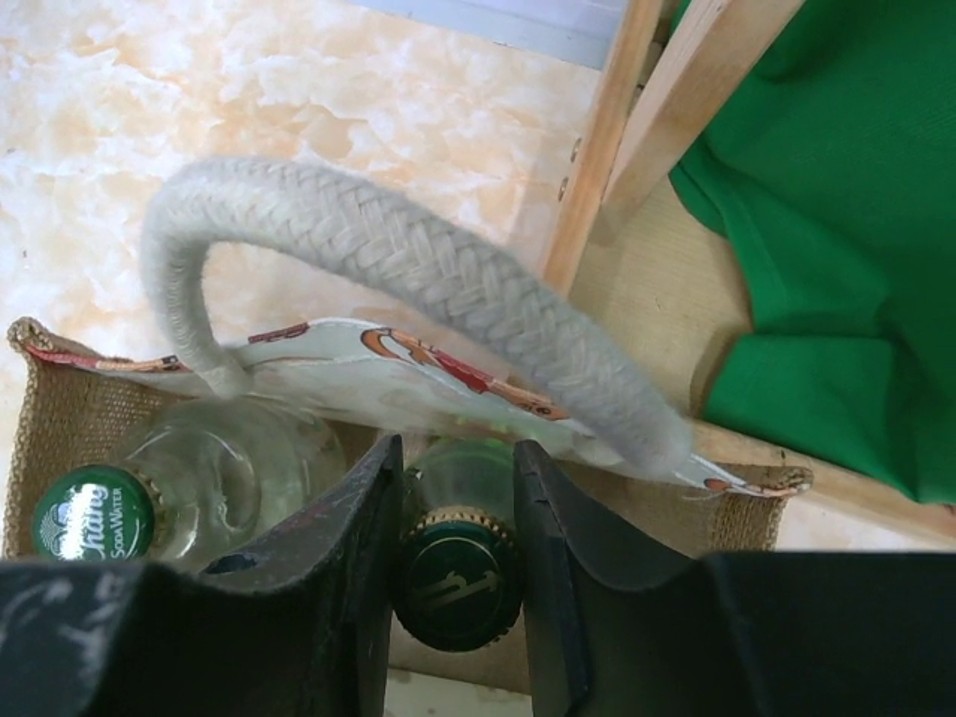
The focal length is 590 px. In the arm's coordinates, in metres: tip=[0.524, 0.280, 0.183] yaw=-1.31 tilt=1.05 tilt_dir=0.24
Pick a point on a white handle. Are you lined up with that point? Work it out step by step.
White handle: at (350, 227)
Where the gripper would land if lowered vertically: (455, 455)
Gap right in the image ~ -0.012 m
Gap up in the image ~ 0.016 m
Image right, in the arm's axes = (cos(yaw), sin(yaw)) = (cos(-1.31), sin(-1.31)) = (0.258, -0.966)
Image up, in the arm's axes = (-sin(yaw), cos(yaw)) = (0.966, 0.258)
Move = gap right * image right + gap up * image up = -0.012 * (0.258, -0.966) + 0.016 * (0.966, 0.258) = (0.012, 0.016) m
Target = tip + move = (0.524, 0.280) + (0.012, 0.016) = (0.536, 0.296) m
Length of the move = sqrt(0.012**2 + 0.016**2) = 0.02000 m
Lined up (within 0.02 m)? 0.02000 >= 0.02, so no
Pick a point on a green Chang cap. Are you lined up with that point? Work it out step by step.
Green Chang cap: at (97, 511)
Where the gripper would land if lowered vertically: (455, 455)
Gap right in the image ~ -0.081 m
Gap up in the image ~ -0.017 m
Image right, in the arm's axes = (cos(yaw), sin(yaw)) = (cos(-1.31), sin(-1.31)) = (0.258, -0.966)
Image up, in the arm's axes = (-sin(yaw), cos(yaw)) = (0.966, 0.258)
Move = gap right * image right + gap up * image up = -0.081 * (0.258, -0.966) + (-0.017) * (0.966, 0.258) = (-0.037, 0.074) m
Target = tip + move = (0.524, 0.280) + (-0.037, 0.074) = (0.487, 0.354) m
Length of the move = sqrt((-0.037)**2 + 0.074**2) = 0.083 m
Lined up (within 0.02 m)? 0.083 >= 0.02, so no
